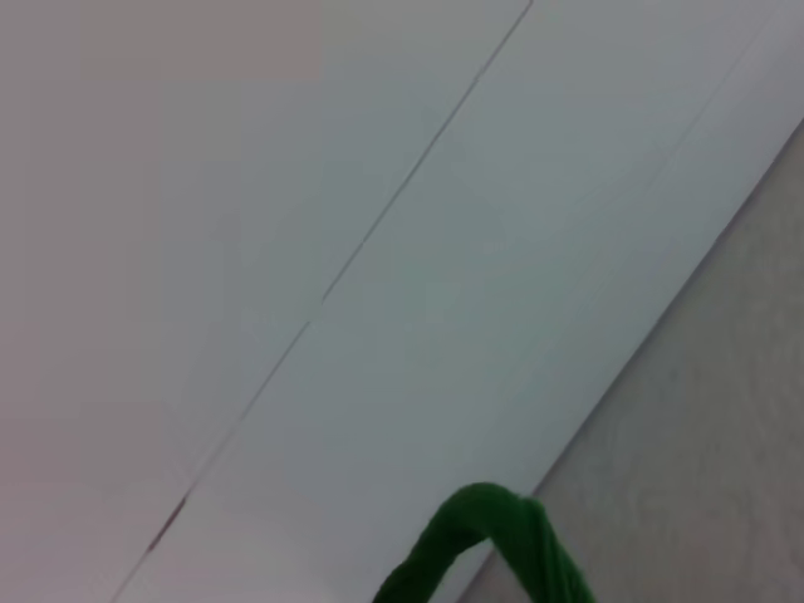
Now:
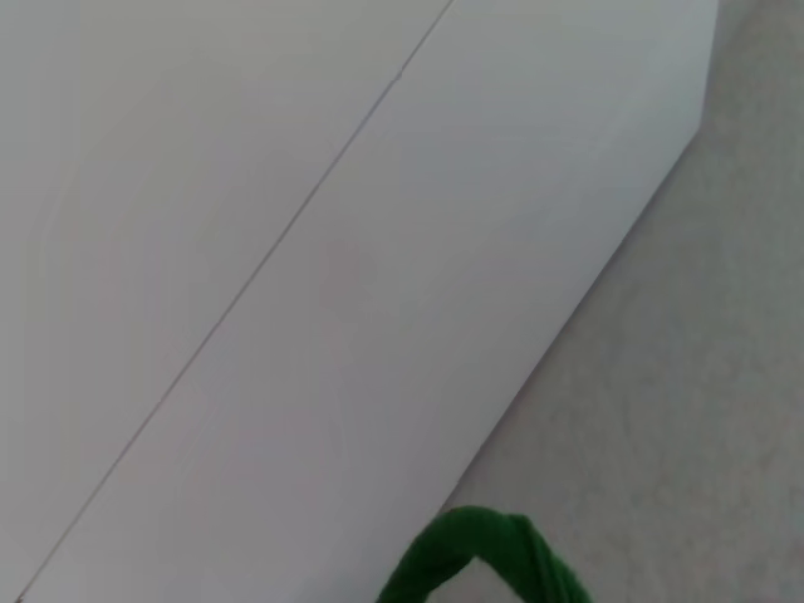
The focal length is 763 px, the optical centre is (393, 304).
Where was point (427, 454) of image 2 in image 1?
[544, 401]
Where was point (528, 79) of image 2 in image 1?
[652, 19]
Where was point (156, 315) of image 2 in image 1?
[302, 244]
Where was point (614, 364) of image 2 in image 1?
[740, 320]
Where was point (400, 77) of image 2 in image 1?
[525, 17]
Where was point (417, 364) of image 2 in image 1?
[535, 309]
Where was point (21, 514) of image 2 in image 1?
[190, 417]
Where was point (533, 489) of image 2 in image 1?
[651, 444]
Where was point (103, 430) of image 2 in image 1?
[257, 346]
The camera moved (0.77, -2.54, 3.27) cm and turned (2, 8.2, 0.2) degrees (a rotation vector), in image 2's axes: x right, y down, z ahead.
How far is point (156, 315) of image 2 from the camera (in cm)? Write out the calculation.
In image 1: (302, 244)
Lens distortion: small
Corrected for the turn = (302, 244) rotated by (-2, -8.2, -0.2) degrees = (189, 270)
Shift in y = 270 - 315 = -45 px
Pixels from centre = 270 - 304 = -34 px
Depth = (focal length * move down - pixels from centre * move ahead) / shift = (763 * (-2.54) - (-34) * 3.27) / (-45) = (-1938.02 - (-111.18)) / (-45) = -1826.84 / (-45) = 40.6 cm
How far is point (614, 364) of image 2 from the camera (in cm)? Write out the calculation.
In image 1: (740, 320)
Lens distortion: small
Corrected for the turn = (740, 320) rotated by (-2, -8.2, -0.2) degrees = (616, 344)
Shift in y = 344 - 364 = -20 px
Pixels from centre = 344 - 304 = 40 px
Depth = (focal length * move down - pixels from centre * move ahead) / shift = (763 * (-2.54) - 40 * 3.27) / (-20) = (-1938.02 - 130.8) / (-20) = -2068.82 / (-20) = 103.4 cm
